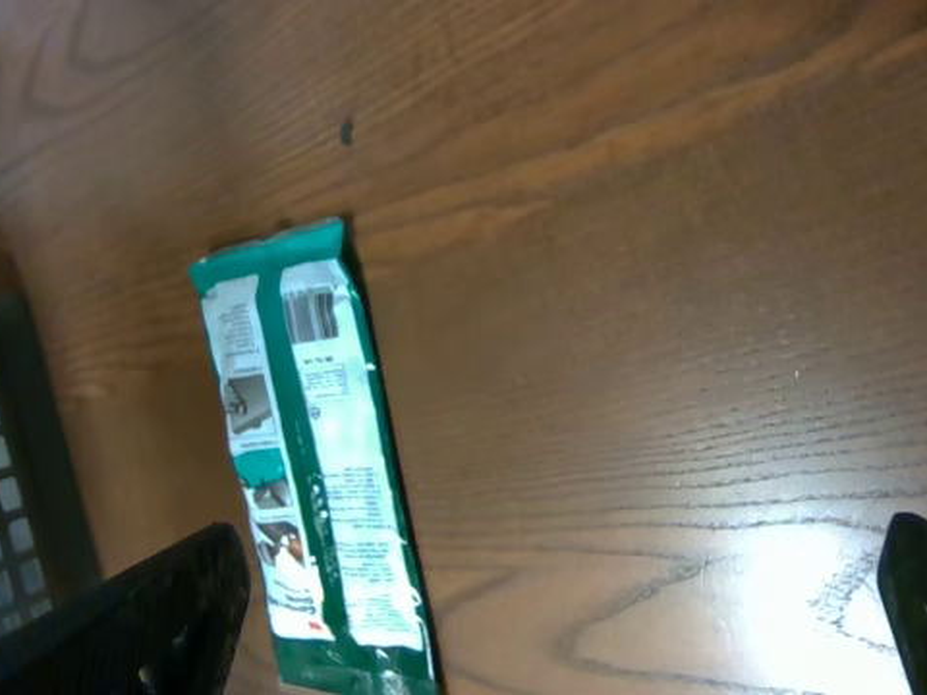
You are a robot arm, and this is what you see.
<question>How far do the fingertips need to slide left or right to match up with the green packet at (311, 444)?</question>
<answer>left by 150 mm</answer>
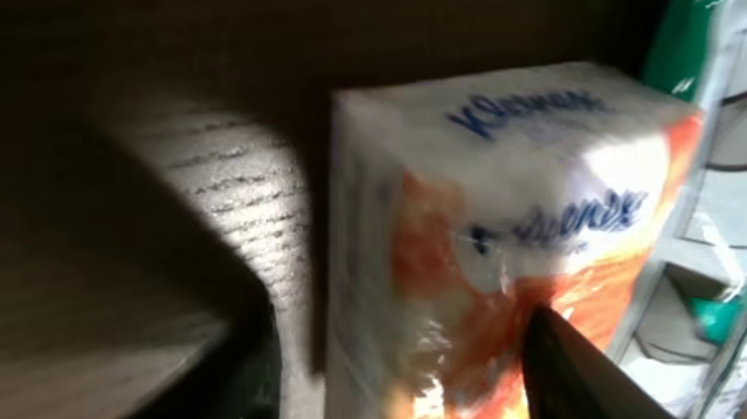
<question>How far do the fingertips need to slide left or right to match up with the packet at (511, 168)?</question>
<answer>right by 14 mm</answer>
